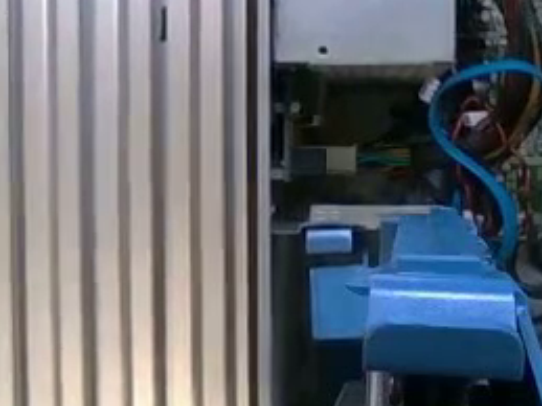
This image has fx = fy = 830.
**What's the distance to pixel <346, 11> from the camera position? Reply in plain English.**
The depth of pixel <346, 11> is 280 mm.

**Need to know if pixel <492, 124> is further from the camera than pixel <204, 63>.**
no

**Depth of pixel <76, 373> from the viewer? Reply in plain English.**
The range from the camera to pixel <76, 373> is 472 mm.

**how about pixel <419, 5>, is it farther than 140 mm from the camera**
yes

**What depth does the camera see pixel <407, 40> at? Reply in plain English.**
The z-distance from the camera to pixel <407, 40> is 279 mm.

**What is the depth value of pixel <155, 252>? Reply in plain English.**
The range from the camera to pixel <155, 252> is 464 mm.

